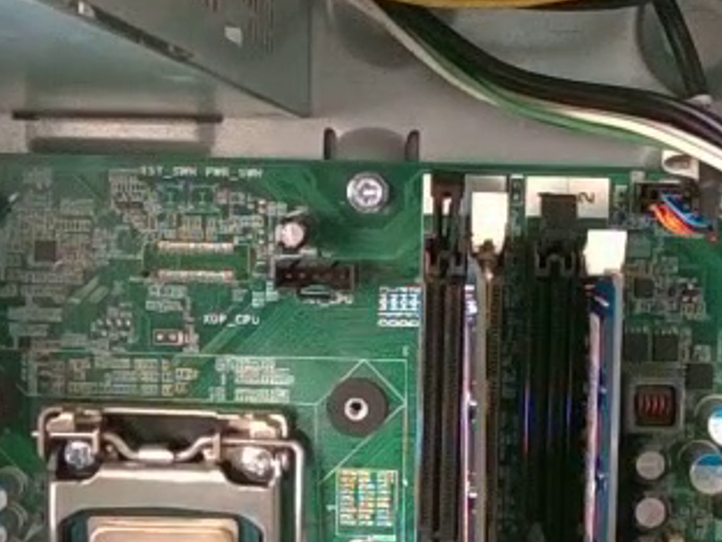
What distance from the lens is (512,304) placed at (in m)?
0.167

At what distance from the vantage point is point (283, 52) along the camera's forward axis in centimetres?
15.9

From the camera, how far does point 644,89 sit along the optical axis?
0.578ft

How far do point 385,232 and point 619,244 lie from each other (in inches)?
1.85

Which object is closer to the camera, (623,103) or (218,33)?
(218,33)

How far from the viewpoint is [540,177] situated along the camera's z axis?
17.0 centimetres

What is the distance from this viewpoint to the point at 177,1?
3.74 inches

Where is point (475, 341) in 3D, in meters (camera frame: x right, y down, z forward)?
(0.021, 0.012, 0.164)

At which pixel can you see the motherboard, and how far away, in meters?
[144, 279], 0.188 meters

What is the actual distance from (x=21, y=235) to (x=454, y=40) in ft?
0.312

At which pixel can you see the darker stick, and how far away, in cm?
(554, 420), 17.1 cm

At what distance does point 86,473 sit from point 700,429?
0.399ft

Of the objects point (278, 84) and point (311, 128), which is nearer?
point (278, 84)

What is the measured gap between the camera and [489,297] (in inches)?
6.35

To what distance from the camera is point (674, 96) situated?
0.184 meters

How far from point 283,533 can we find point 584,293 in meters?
0.078

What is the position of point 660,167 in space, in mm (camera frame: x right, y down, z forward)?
(60, -20, 178)

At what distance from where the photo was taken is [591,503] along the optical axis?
0.540ft

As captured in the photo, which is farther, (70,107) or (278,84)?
(70,107)
